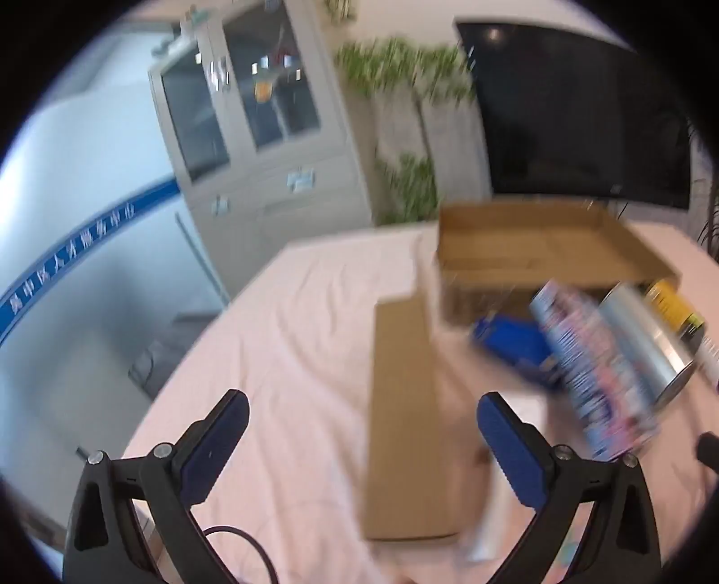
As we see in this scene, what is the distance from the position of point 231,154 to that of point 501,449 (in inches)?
49.67

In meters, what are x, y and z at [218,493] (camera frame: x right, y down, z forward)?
(-0.158, 0.210, 0.228)

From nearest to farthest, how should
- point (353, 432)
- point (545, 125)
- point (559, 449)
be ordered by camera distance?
point (559, 449) → point (353, 432) → point (545, 125)

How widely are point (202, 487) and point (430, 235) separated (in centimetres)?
63.3

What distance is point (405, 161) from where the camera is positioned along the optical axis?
3.592ft

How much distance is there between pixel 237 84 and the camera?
2.512ft

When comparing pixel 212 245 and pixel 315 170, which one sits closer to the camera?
pixel 315 170

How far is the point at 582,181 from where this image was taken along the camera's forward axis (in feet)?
2.281

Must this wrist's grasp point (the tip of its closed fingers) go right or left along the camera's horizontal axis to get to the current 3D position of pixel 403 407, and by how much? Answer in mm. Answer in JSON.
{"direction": "right", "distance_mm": 44}

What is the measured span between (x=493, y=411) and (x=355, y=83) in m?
1.206

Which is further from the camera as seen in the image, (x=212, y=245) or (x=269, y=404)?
(x=212, y=245)

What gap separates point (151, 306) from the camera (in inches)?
47.81

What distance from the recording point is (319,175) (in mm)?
943

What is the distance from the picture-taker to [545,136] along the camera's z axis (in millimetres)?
666

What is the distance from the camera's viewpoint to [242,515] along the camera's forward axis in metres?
0.204

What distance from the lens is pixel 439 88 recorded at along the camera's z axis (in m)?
0.834

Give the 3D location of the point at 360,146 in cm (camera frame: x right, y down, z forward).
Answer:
(0.2, -58.5, 89.5)

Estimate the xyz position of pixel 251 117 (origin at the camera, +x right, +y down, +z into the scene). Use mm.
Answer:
(-430, -749, 852)

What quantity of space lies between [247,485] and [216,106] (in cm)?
129.7

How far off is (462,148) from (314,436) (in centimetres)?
118.4

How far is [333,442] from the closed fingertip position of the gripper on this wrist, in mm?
182

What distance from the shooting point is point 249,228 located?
112.8cm

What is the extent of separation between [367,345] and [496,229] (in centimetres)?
41.4

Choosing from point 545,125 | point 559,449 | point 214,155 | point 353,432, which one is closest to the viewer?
point 559,449

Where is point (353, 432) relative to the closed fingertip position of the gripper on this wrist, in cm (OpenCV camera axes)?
(-0.6, 10.2, 14.8)

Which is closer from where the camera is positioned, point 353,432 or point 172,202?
point 353,432

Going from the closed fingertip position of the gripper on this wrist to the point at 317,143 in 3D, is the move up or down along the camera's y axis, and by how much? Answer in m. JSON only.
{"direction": "up", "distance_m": 0.627}
